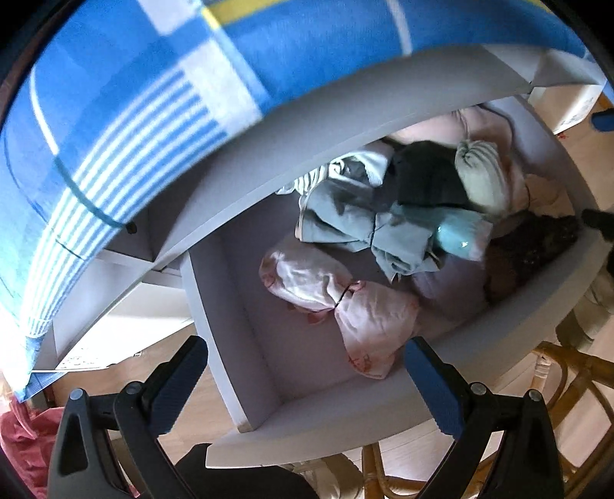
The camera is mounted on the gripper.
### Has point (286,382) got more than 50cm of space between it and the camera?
No

